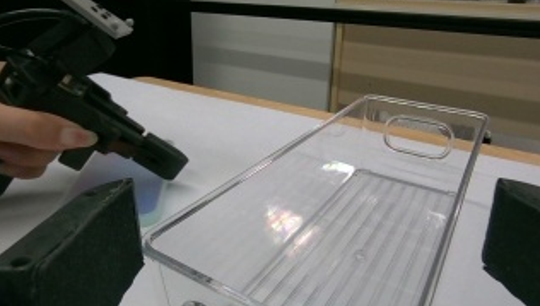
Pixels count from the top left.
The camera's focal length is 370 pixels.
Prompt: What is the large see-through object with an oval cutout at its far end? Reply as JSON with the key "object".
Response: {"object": "clear plastic bin"}

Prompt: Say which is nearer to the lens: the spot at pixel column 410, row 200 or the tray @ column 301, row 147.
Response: Weighing the spot at pixel column 410, row 200 against the tray @ column 301, row 147 for camera distance, the nearer is the tray @ column 301, row 147.

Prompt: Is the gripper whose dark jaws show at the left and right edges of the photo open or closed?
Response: The gripper is open.

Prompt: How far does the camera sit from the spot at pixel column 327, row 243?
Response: Along the camera's viewing axis, the spot at pixel column 327, row 243 is 249 mm out.

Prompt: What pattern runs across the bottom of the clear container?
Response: Parallel ridges or stripes

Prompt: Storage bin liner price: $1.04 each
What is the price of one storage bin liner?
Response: One storage bin liner costs $1.04.

